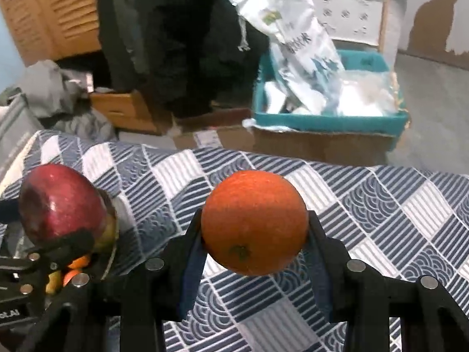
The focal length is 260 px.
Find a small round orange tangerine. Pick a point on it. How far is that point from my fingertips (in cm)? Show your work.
Where the fingertips would meet: pixel (256, 223), depth ≈ 12.9 cm
Small round orange tangerine: pixel (255, 218), depth ≈ 8.9 cm
Forward = object depth - fingertip depth = 8.9 - 12.9 = -4.0 cm
Right of the fingertips ≈ -0.1 cm
Down from the fingertips ≈ -1.3 cm
Distance = √(forward² + right² + down²) = √((-4.0)² + (-0.1)² + (-1.3)²) = 4.2 cm
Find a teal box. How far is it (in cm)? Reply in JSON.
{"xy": [356, 60], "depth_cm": 66.0}
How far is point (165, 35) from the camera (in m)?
0.529
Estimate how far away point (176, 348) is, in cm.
23.4
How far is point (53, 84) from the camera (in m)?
0.700
